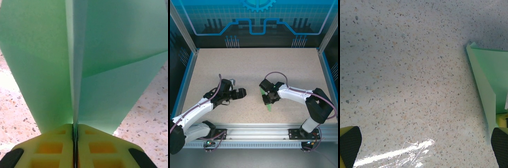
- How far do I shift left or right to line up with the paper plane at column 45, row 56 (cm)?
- Roughly 1.6cm to the left for the paper plane at column 45, row 56.
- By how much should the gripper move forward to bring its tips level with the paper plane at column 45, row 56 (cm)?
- Still 0.9cm.
